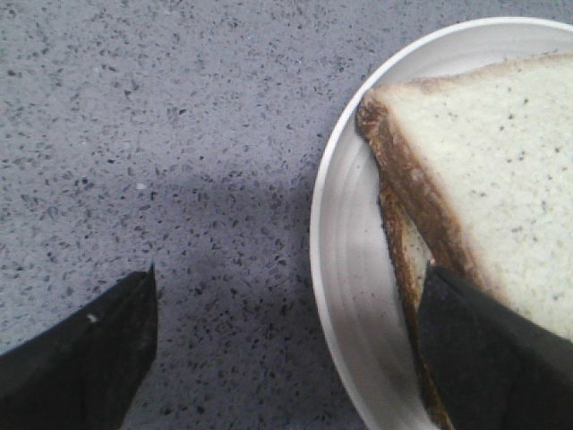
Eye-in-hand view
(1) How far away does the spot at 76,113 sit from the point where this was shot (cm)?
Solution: 17.4 cm
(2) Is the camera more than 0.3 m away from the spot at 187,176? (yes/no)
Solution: no
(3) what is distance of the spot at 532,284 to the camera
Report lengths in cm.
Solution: 13.5 cm
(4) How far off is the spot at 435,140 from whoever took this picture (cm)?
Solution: 15.3 cm
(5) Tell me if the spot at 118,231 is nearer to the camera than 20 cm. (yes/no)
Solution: yes
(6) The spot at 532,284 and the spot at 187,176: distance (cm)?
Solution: 12.6 cm
